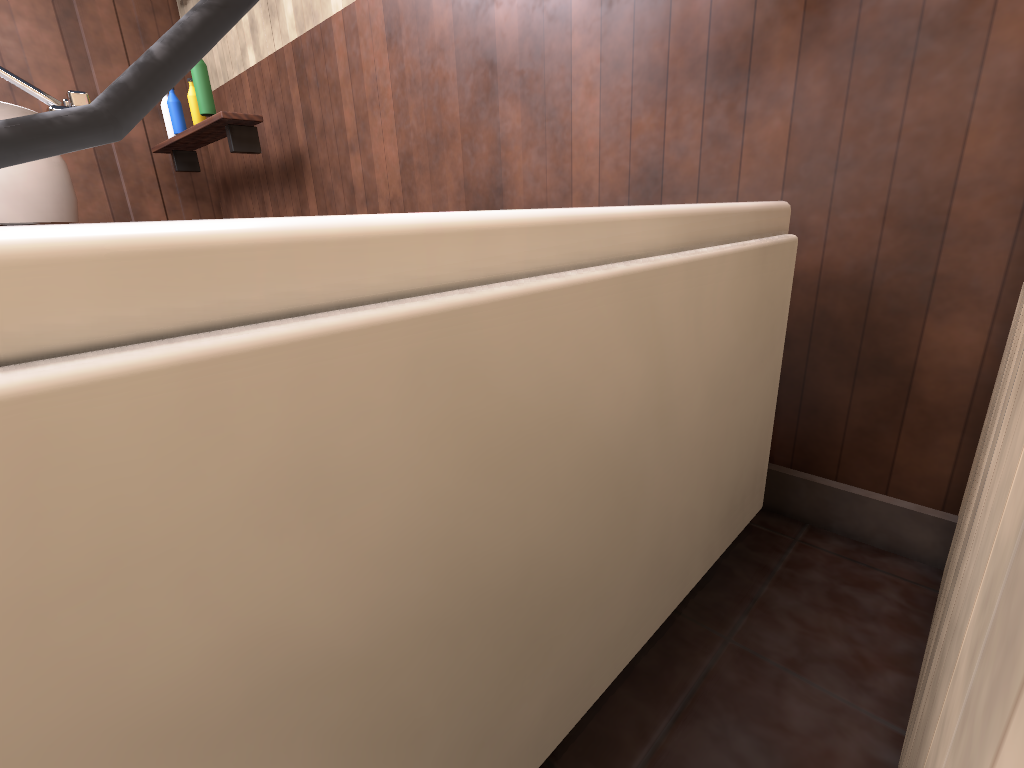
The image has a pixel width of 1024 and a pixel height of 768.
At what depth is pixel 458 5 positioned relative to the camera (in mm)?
1318

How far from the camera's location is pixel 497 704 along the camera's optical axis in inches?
16.93

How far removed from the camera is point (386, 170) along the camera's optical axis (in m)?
1.72

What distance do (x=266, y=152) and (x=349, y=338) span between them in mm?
2546

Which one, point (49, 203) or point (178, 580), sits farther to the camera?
point (49, 203)

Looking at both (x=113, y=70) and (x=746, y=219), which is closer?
(x=746, y=219)

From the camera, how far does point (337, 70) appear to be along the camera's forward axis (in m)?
1.77

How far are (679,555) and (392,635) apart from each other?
1.511 ft

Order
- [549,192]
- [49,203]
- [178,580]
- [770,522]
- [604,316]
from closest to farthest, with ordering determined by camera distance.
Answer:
[178,580] → [604,316] → [770,522] → [549,192] → [49,203]

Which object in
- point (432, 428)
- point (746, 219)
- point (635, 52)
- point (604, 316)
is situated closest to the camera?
point (432, 428)

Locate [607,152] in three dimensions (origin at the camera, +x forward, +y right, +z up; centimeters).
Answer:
(112.9, 21.5, 52.2)

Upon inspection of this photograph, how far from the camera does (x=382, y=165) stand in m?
1.73

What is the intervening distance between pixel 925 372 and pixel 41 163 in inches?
95.05

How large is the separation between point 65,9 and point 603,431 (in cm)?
336.4

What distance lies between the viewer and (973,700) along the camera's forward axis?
0.14m

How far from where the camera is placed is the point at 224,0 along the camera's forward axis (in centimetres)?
65.2

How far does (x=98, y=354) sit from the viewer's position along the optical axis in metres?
0.20

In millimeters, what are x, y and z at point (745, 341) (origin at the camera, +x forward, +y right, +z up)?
(692, 323, 59)

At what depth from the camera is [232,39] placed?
2275 mm

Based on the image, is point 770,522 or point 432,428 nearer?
point 432,428

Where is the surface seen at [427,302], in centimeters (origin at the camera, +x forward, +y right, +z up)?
(30.2, -5.1, 4.9)

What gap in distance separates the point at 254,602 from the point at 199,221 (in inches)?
7.45

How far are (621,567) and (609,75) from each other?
1020 mm
